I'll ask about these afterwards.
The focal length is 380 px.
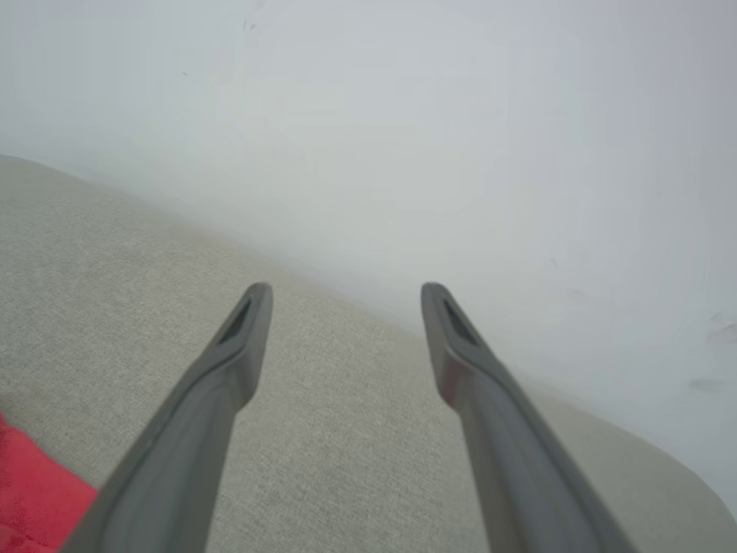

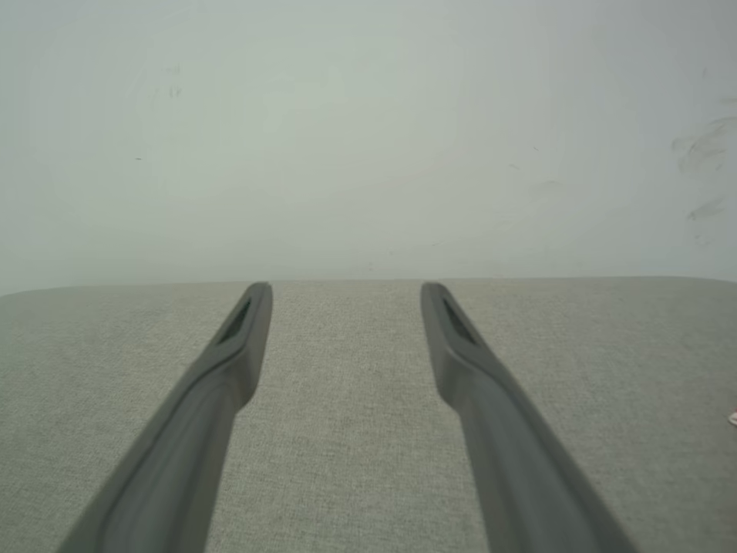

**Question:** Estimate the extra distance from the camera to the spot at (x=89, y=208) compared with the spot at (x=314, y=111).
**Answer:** About 4.9in

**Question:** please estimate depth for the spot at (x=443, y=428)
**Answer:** About 10.0in

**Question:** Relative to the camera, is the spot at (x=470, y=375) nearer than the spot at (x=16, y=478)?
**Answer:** Yes

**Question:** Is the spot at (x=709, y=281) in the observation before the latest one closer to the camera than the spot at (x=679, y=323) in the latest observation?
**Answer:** No

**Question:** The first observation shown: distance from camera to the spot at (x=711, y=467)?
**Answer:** About 22.6in

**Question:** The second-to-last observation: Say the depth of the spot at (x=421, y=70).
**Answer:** About 18.0in

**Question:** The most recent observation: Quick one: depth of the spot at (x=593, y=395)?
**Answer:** About 10.7in

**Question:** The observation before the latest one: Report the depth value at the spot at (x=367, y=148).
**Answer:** About 20.4in

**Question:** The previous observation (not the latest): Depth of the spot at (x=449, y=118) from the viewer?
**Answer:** About 18.6in

